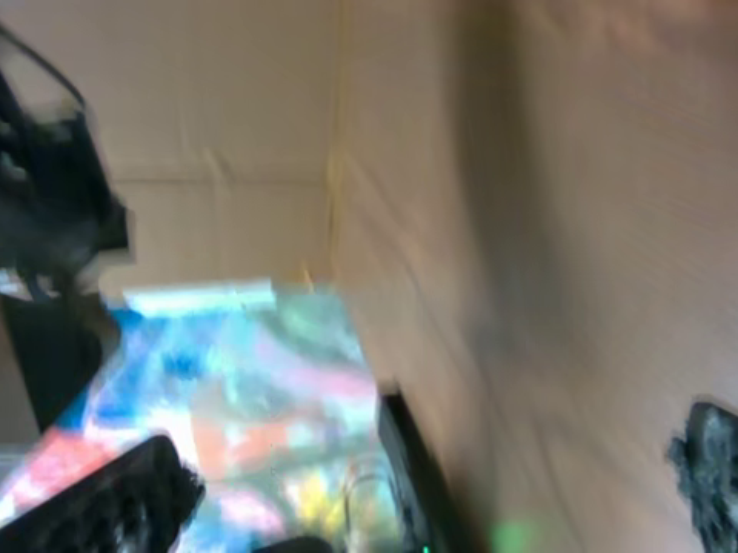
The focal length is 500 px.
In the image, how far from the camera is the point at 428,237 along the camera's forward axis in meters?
0.446

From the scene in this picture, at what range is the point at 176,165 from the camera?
747 mm

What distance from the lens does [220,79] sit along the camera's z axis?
702 millimetres

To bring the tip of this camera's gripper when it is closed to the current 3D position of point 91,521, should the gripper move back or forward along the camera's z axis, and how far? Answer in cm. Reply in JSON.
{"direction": "back", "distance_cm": 2.2}

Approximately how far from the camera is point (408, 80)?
1.544 ft

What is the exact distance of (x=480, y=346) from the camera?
0.362 m

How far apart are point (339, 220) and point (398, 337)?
313 mm

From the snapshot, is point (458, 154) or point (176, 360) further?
point (176, 360)

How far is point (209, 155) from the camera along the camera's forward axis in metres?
0.751

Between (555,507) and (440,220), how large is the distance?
0.234 m

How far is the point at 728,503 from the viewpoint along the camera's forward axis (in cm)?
7.5

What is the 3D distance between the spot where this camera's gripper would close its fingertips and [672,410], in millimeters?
156

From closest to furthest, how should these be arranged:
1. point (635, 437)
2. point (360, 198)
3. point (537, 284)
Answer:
point (635, 437), point (537, 284), point (360, 198)

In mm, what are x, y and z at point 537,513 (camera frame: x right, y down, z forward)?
(105, 148, 302)

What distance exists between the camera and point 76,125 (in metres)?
0.248

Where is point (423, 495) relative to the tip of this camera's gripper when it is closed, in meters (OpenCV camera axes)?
(0.041, 0.162, 0.351)

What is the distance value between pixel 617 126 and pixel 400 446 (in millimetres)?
386

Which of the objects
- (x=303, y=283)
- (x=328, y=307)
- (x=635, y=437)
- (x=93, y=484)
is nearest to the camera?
(x=93, y=484)

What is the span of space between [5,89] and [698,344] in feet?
0.991

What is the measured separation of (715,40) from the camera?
165 mm

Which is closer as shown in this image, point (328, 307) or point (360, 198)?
point (360, 198)

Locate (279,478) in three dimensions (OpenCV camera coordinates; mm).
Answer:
(-204, 465, 1170)

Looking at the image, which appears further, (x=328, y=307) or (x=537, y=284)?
(x=328, y=307)

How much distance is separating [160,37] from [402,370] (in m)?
0.524

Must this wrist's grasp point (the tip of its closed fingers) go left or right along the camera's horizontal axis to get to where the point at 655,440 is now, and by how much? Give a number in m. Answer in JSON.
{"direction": "right", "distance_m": 0.115}

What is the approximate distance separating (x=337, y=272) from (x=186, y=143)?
0.991 ft

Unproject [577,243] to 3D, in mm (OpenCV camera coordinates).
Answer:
(107, -17, 247)
